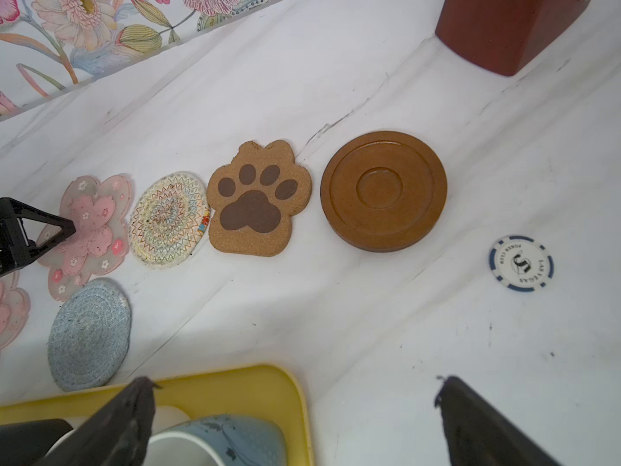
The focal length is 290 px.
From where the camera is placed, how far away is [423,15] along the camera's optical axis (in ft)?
1.068

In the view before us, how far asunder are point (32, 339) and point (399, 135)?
45.0 centimetres

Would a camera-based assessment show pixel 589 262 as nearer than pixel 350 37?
Yes

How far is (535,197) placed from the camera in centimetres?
24.2

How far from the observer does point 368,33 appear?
0.337 metres

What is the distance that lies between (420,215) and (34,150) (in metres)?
0.565

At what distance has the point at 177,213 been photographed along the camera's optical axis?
12.46 inches

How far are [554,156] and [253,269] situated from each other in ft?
0.892

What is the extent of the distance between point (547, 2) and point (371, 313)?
263 mm

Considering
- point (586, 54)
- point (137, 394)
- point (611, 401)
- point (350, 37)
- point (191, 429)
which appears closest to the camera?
point (137, 394)

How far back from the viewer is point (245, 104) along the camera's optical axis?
13.77 inches

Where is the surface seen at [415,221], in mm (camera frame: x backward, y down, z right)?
(-249, -9, 87)

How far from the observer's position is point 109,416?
7.3 cm

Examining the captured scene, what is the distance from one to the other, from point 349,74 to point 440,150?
0.132 meters

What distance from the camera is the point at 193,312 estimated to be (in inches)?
11.12

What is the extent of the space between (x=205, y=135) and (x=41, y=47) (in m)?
0.355

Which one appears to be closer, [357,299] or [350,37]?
[357,299]

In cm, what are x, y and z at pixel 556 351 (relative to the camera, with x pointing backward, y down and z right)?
(-21.0, 7.5, 16.7)

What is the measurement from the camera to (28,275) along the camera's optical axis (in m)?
0.349

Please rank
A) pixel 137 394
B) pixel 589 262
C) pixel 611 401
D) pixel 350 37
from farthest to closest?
pixel 350 37 > pixel 589 262 > pixel 611 401 > pixel 137 394

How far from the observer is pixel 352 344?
24.1 centimetres

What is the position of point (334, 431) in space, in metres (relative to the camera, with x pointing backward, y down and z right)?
(-0.225, 0.141, 0.018)

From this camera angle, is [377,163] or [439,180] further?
[377,163]
